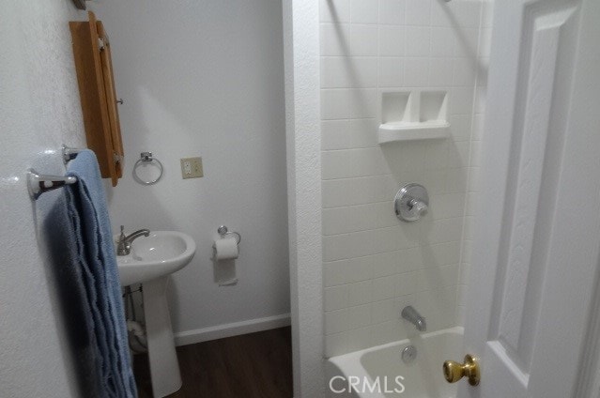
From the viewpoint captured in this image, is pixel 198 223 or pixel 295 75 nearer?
pixel 295 75

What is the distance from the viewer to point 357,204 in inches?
61.4

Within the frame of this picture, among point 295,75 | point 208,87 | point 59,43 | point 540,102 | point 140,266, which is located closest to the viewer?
point 540,102

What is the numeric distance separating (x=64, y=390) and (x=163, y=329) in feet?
4.43

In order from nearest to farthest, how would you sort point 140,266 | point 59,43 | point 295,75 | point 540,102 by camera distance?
point 540,102
point 59,43
point 295,75
point 140,266

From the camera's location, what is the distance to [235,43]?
6.75 ft

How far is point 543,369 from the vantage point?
581 mm

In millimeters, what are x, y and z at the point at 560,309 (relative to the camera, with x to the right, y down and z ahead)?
(373, 158, 536)

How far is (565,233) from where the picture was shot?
521 mm

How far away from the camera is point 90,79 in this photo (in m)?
1.32

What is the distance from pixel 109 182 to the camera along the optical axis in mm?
2012

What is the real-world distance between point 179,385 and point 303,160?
1.47 meters

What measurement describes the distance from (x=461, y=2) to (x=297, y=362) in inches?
66.7

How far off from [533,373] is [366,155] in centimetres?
103

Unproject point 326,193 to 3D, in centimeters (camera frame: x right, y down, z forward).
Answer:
(11, -2, 151)

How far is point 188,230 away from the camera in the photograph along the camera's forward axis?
223 centimetres

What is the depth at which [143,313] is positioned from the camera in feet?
7.41

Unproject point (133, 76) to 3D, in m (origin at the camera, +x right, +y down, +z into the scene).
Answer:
(-0.87, -0.64, 1.95)

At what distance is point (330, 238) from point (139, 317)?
1420 millimetres

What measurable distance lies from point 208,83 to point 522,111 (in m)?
1.75

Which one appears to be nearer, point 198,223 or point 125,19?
point 125,19

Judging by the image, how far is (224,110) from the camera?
2.12 meters

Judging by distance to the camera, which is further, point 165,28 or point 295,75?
point 165,28
